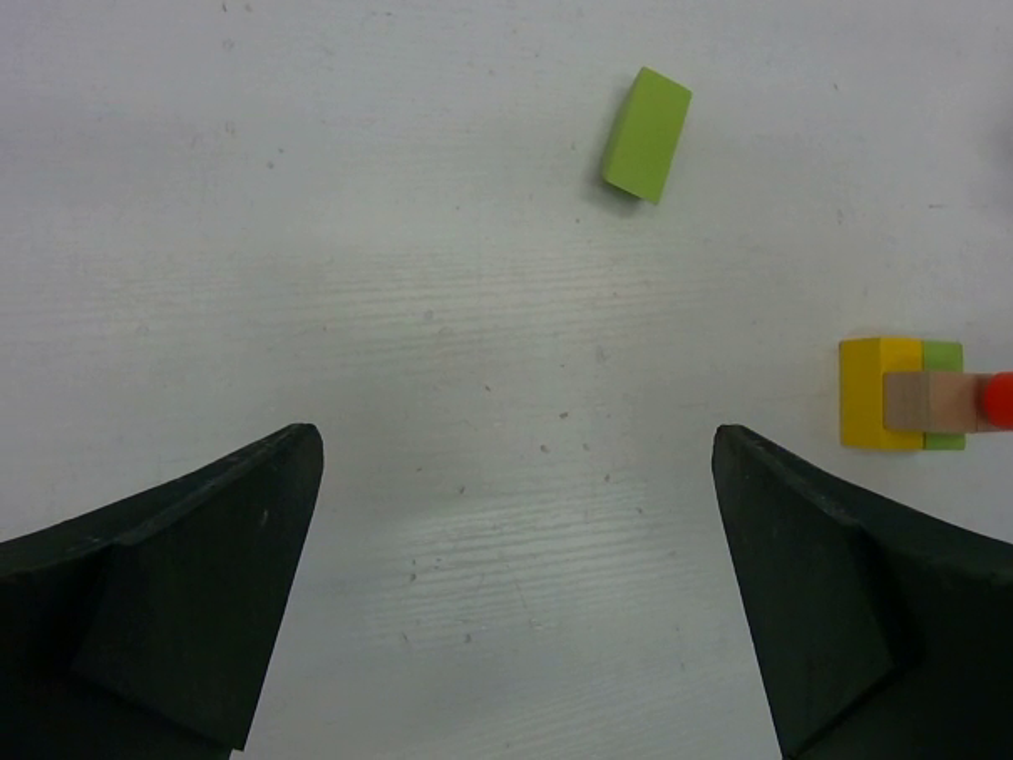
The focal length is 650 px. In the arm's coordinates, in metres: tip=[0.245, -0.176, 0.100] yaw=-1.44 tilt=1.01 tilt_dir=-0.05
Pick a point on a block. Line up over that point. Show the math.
Block: pixel (645, 133)
Going straight down, the gripper lands at: (442, 464)
Gap right in the picture ≈ 0.075 m
Gap up in the picture ≈ 0.132 m
Picture right, in the arm's axes = (cos(yaw), sin(yaw)) = (cos(-1.44), sin(-1.44)) = (0.130, -0.991)
Picture up, in the arm's axes = (-sin(yaw), cos(yaw)) = (0.991, 0.130)
Move = gap right × picture right + gap up × picture up = 0.075 × (0.130, -0.991) + 0.132 × (0.991, 0.130) = (0.141, -0.057) m
Target = tip + move = (0.245, -0.176) + (0.141, -0.057) = (0.386, -0.233) m
Distance to move = √(0.141² + (-0.057)²) = 0.152 m
Lined up before the move (within 0.02 m)? 0.152 ≥ 0.02, so no
